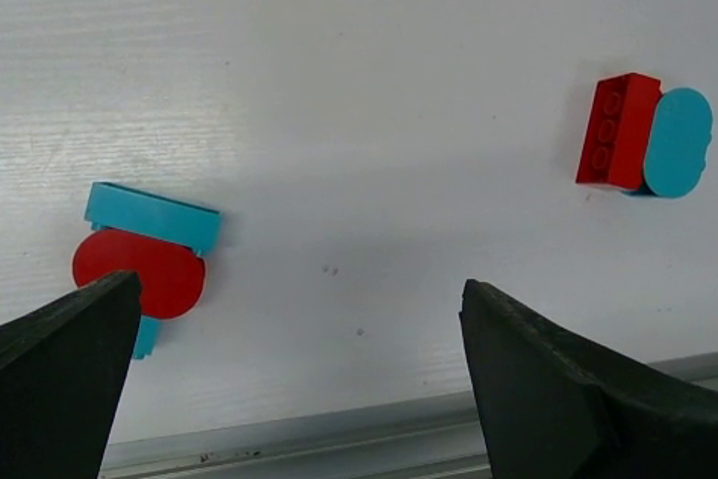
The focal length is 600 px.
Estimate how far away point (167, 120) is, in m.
0.316
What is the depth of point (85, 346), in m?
0.117
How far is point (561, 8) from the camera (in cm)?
34.9
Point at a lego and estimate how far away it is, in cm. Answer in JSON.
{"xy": [626, 100], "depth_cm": 32.7}
